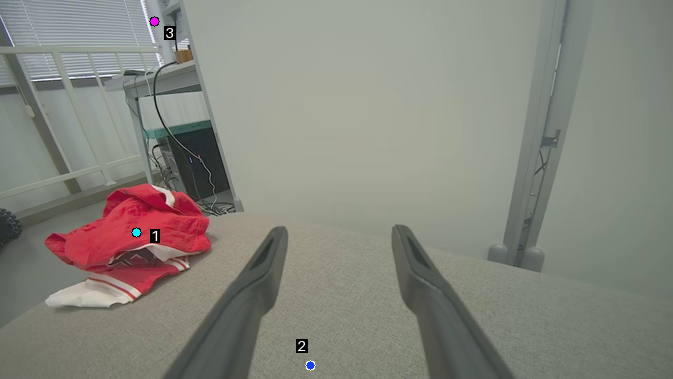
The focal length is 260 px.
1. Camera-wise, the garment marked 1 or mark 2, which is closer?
mark 2
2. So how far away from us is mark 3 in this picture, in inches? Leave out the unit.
43.9
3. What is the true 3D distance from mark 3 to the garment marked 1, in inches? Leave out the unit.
49.8
